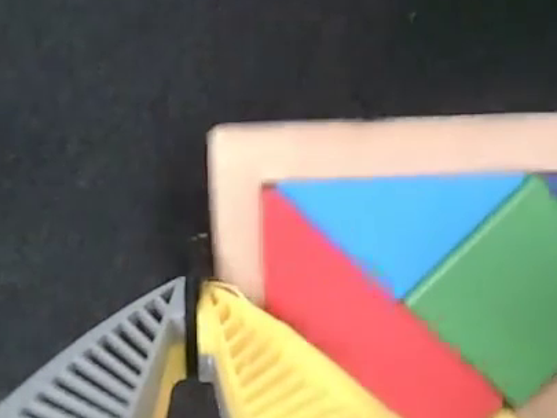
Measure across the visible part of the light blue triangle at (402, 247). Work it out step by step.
Physical span ~ 2.4 cm
Edges: (400, 176), (404, 294)
Span in the image = sqrt((404 - 400)**2 + (294 - 176)**2) = 118 px
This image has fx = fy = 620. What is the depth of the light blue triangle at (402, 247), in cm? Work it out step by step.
Distance from the camera = focal length * physical span / span in the image = 620 * 2.4 / 118 = 12.6 cm
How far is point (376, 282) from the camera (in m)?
0.125
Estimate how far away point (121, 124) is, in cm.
11.7
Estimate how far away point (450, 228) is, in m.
0.122
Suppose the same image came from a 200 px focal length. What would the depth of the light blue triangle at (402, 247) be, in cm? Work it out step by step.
Distance from the camera = focal length * physical span / span in the image = 200 * 2.4 / 118 = 4.1 cm
